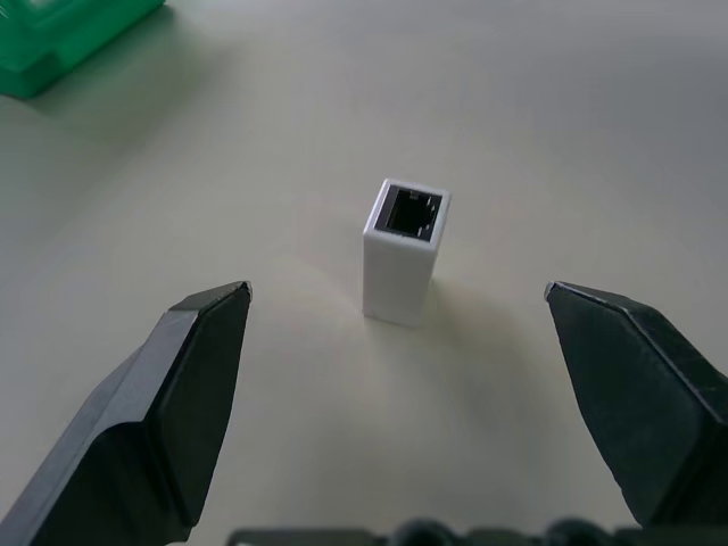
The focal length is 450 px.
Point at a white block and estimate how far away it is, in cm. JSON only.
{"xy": [405, 224], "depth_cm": 10.8}
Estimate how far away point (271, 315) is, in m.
0.126
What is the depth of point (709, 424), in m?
0.058
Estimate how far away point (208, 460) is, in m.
0.075
